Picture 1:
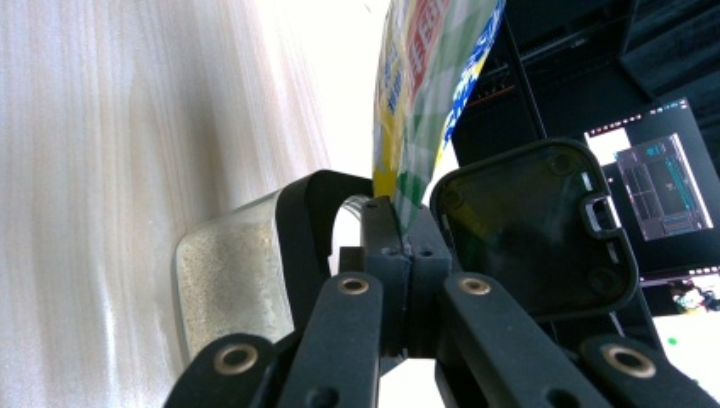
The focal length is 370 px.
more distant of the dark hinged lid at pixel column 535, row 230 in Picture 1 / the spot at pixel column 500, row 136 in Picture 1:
the spot at pixel column 500, row 136 in Picture 1
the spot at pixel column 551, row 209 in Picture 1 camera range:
0.160 metres
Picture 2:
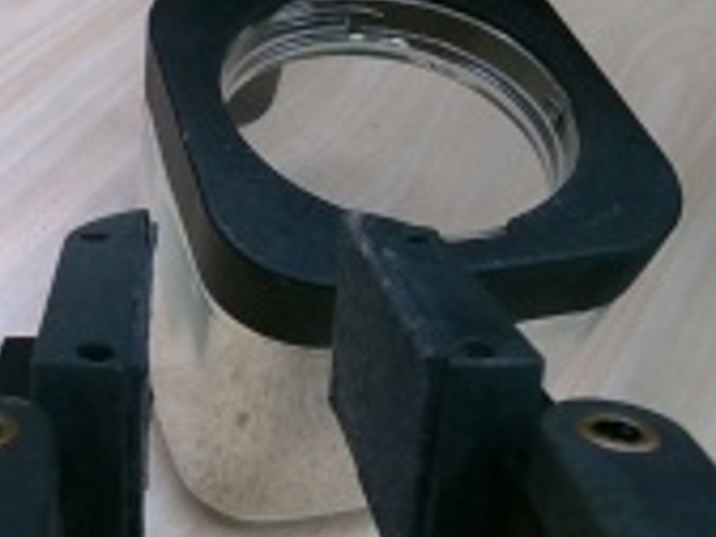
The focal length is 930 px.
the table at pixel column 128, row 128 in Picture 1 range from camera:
0.162 metres
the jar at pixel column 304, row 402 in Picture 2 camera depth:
0.145 metres
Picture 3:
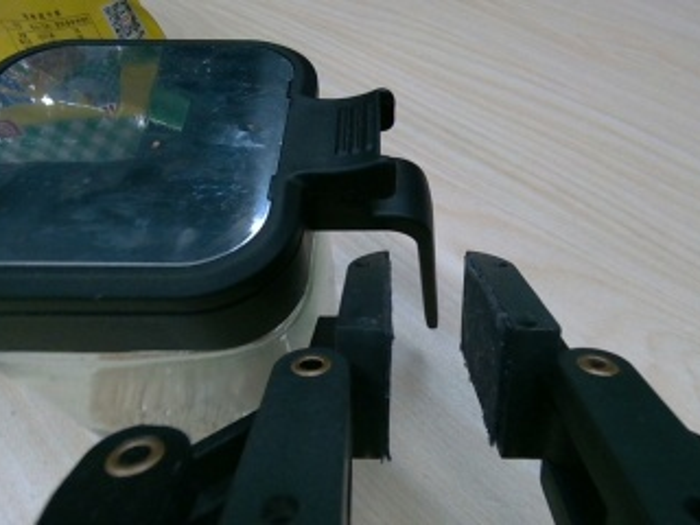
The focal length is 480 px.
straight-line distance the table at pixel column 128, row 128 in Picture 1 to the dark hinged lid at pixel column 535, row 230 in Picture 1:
0.185 metres
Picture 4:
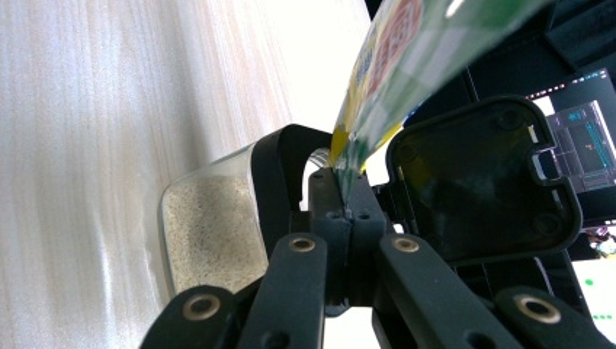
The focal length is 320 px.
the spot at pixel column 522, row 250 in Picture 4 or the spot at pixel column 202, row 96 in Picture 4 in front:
the spot at pixel column 522, row 250 in Picture 4
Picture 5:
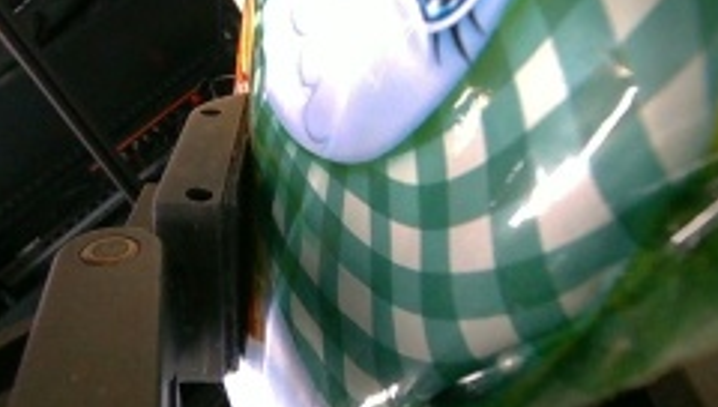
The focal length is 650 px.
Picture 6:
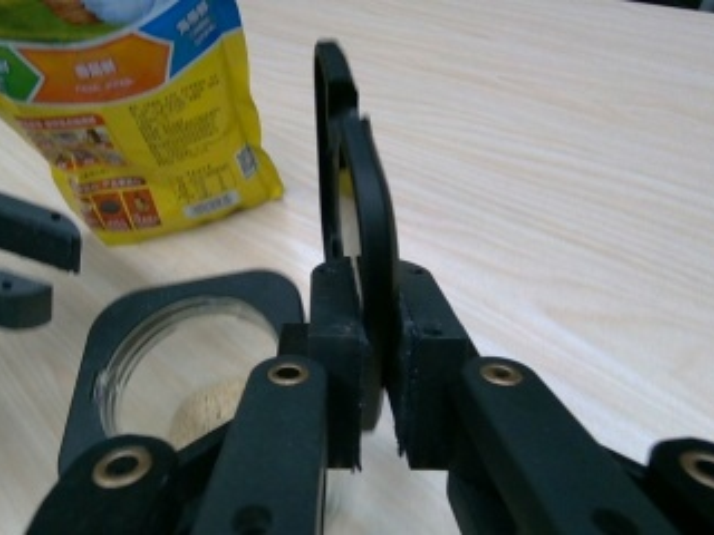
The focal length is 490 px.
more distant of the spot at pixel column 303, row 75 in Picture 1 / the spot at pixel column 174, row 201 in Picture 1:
the spot at pixel column 303, row 75 in Picture 1
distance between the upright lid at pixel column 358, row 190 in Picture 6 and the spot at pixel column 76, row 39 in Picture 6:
0.191 metres
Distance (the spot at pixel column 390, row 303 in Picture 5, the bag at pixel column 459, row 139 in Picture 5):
0.019 metres
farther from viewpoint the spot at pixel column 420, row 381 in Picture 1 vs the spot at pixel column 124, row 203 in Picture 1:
the spot at pixel column 420, row 381 in Picture 1
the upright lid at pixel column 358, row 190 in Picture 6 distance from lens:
0.080 metres
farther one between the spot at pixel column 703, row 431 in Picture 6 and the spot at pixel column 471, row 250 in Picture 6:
the spot at pixel column 471, row 250 in Picture 6
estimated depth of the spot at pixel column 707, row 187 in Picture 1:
1.403 metres
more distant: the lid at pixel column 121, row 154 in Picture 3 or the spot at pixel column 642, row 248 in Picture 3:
the spot at pixel column 642, row 248 in Picture 3
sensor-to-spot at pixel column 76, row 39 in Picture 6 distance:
0.201 metres
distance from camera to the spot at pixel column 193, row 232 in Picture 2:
0.122 metres
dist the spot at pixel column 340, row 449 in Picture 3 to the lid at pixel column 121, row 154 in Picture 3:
0.080 metres
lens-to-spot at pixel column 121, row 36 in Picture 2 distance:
0.278 metres
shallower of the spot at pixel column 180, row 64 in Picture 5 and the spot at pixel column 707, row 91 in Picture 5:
the spot at pixel column 707, row 91 in Picture 5
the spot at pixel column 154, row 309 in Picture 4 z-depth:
0.140 metres
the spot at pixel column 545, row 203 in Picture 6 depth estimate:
0.297 metres
